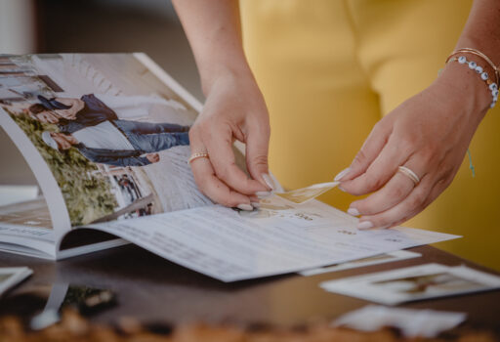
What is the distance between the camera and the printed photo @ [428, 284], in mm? 514 mm.
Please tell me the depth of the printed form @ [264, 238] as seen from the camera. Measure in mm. 615 mm.
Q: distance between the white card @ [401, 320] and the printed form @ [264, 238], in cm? 17.5 cm.
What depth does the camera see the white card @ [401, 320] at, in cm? 46.6 cm.
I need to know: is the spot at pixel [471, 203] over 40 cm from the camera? Yep.
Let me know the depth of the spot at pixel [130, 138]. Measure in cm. 72.7 cm.
